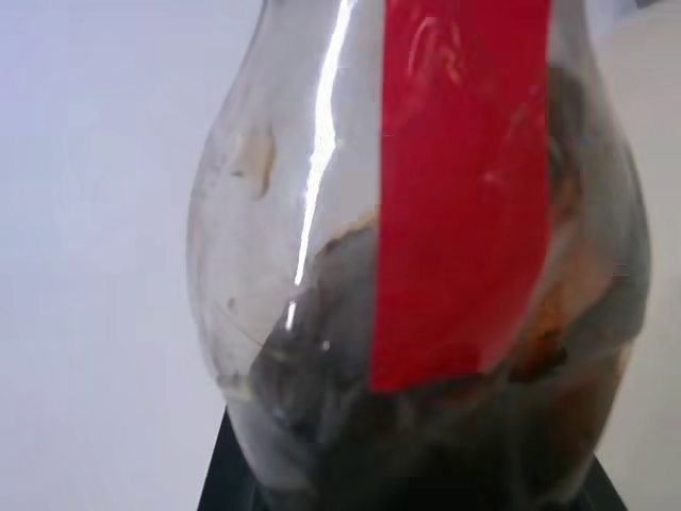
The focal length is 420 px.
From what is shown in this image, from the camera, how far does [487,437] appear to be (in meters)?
0.07

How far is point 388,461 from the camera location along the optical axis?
2.82 inches

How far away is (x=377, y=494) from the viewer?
77 millimetres

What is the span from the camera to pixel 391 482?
2.81 inches

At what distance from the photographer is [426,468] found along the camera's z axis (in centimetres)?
6.9

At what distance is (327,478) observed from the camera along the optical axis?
0.278 feet

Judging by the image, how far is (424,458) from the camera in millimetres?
71

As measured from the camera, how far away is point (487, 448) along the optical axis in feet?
0.23

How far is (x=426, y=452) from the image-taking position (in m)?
0.07
